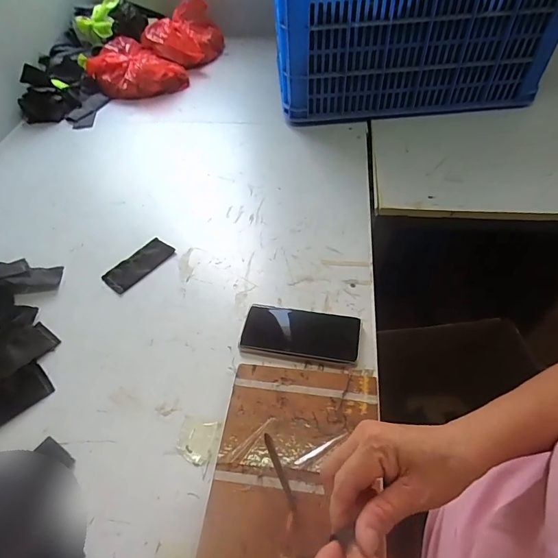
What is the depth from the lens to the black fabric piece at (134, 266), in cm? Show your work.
Edge pixels: (108, 287), (167, 244)
Real span across the view ≈ 12.2 cm
Span in pixels = √((167 − 108)² + (287 − 244)²) = 73 px
Focal length ≈ 380 px
Distance = focal length × real span ÷ span in pixels = 380 × 12.2 ÷ 73 = 63.5 cm
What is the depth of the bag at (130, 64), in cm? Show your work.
Edge pixels: (105, 44), (184, 88)
Real span across the view ≈ 24.8 cm
Span in pixels = √((184 − 105)² + (88 − 44)²) = 90 px
Distance = focal length × real span ÷ span in pixels = 380 × 24.8 ÷ 90 = 104.7 cm
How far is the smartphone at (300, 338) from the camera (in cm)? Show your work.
Edge pixels: (242, 327), (358, 343)
Real span across the view ≈ 16.3 cm
Span in pixels = √((358 − 242)² + (343 − 327)²) = 117 px
Distance = focal length × real span ÷ span in pixels = 380 × 16.3 ÷ 117 = 52.9 cm
